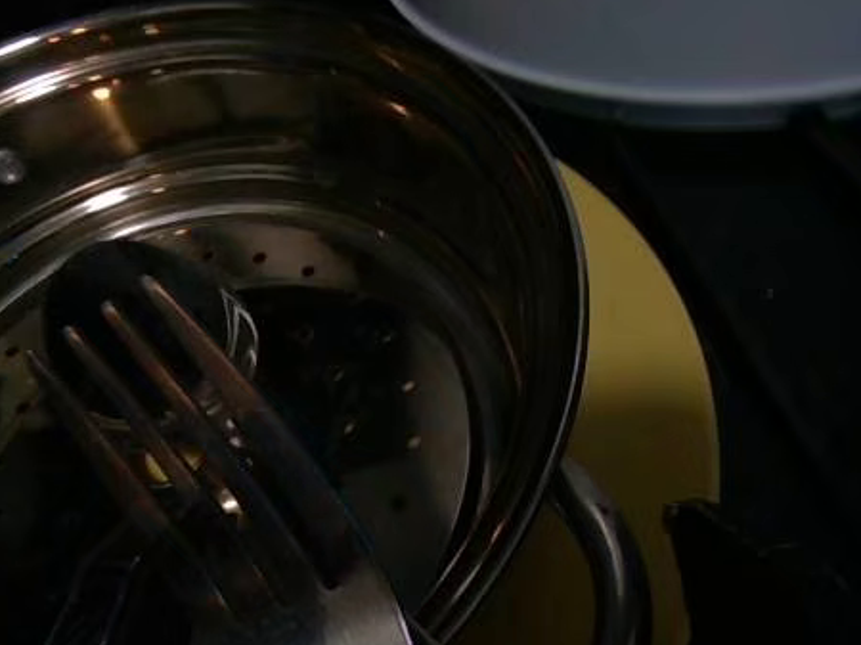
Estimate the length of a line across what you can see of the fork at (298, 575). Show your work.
Actual size ~ 2.0 cm
Edges: (203, 630), (359, 540)
Apparent size = sqrt((359 - 203)**2 + (630 - 540)**2) = 180 px
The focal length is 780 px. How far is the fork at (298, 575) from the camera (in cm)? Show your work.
Depth = focal length * actual size / apparent size = 780 * 2.0 / 180 = 8.7 cm
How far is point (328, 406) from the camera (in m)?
0.171
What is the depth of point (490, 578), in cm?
9.7
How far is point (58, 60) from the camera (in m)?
0.184
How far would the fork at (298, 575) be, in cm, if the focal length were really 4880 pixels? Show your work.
Depth = focal length * actual size / apparent size = 4880 * 2.0 / 180 = 54.2 cm
